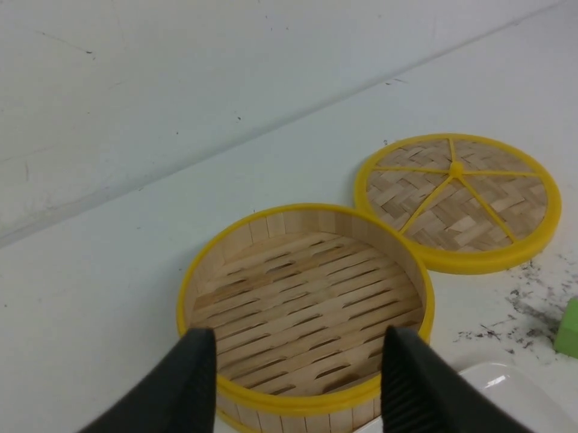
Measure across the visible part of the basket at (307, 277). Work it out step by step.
True size ≈ 21.5 cm
Endpoints: (177, 318), (432, 318)
Size in pixels = 432 - 177 = 255 px
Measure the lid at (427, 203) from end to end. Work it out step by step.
True size ≈ 21.9 cm
Endpoints: (355, 203), (560, 203)
Size in pixels = 560 - 355 = 205 px
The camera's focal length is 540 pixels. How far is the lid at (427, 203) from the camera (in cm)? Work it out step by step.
Distance = focal length * true size / size in pixels = 540 * 21.9 / 205 = 57.7 cm
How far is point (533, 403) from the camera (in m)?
0.436
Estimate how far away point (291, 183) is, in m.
0.680
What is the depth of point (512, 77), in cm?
80.1
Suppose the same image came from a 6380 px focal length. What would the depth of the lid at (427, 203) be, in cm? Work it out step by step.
Distance = focal length * true size / size in pixels = 6380 * 21.9 / 205 = 681.6 cm
